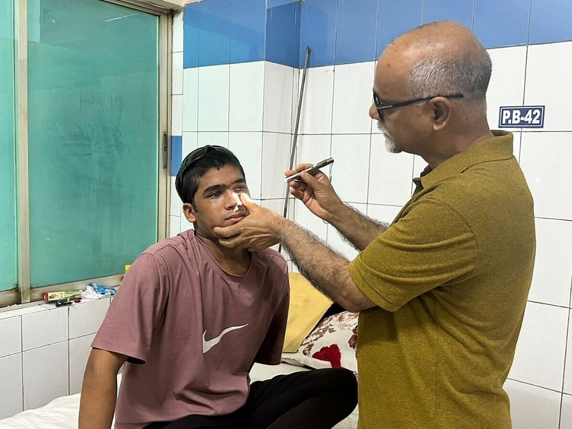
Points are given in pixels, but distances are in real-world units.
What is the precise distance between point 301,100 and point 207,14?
0.65 meters

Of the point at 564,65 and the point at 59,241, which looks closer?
the point at 564,65

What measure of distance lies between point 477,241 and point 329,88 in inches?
68.1

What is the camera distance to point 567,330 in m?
2.09

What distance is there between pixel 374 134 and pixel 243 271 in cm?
125

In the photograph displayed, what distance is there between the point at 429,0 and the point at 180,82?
133 cm

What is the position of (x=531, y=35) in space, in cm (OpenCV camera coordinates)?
(92, -67, 210)

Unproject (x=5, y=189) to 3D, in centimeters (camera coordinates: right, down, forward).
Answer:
(-120, -11, 237)

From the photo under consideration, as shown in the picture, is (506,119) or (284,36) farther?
(284,36)

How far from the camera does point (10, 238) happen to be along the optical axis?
241 cm

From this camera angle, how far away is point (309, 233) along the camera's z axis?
1.30 metres

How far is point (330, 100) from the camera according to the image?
2.70m

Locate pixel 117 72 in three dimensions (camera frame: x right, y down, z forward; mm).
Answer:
(-837, -708, 2768)

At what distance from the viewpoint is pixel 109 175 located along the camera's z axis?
2789mm

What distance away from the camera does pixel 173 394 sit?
4.63 ft

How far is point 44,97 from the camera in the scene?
8.06 feet

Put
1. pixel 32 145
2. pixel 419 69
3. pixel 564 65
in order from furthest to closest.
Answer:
pixel 32 145, pixel 564 65, pixel 419 69

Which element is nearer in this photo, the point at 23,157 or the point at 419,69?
the point at 419,69

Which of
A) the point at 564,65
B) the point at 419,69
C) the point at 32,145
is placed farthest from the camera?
the point at 32,145

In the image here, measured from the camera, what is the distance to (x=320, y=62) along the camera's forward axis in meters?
2.73

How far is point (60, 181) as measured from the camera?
2565mm

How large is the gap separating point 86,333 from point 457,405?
1.87 metres

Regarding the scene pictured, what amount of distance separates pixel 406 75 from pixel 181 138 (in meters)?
1.96
